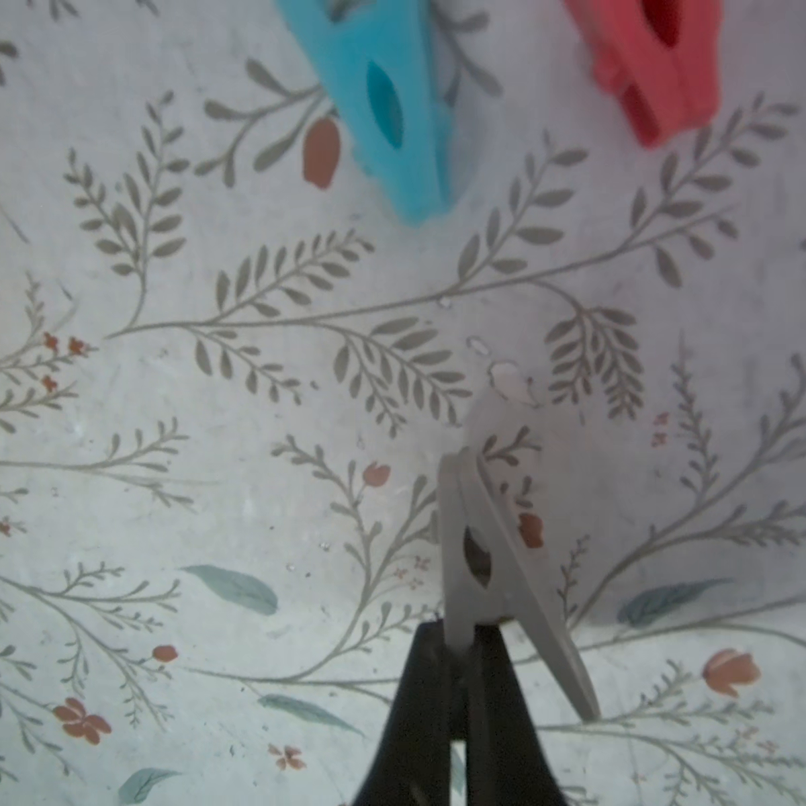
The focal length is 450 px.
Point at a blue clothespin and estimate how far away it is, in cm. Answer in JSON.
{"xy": [371, 48], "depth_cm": 6.7}
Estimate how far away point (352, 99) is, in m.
0.07
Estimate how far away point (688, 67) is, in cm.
6.1
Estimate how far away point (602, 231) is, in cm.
7.9
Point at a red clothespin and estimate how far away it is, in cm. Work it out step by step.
Position in the image: (653, 40)
Endpoints: (593, 73), (718, 73)
Apparent size = 718 - 593 = 125 px
True size ≈ 1.7 cm
Depth = focal length · true size / apparent size = 450 · 1.7 / 125 = 6.1 cm
